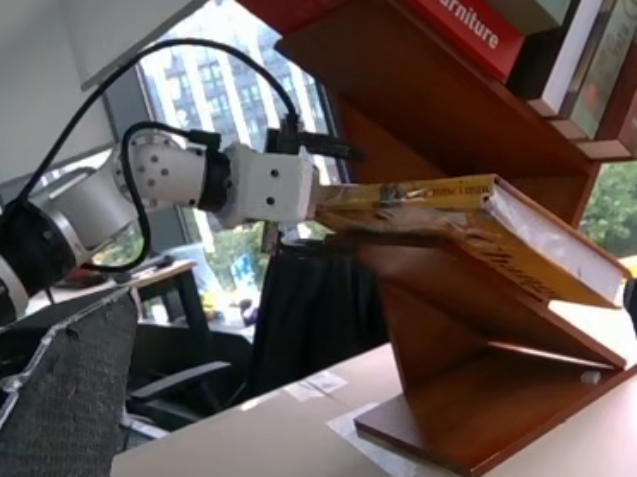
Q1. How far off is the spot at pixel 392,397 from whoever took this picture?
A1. 0.644 meters

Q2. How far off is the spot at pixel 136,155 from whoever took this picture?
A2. 0.467 meters

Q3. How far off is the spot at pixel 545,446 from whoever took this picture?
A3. 0.480 meters

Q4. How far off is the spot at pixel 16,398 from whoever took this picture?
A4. 0.065 meters

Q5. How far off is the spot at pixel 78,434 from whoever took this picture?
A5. 0.079 meters

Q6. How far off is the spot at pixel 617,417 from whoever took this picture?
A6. 0.485 meters

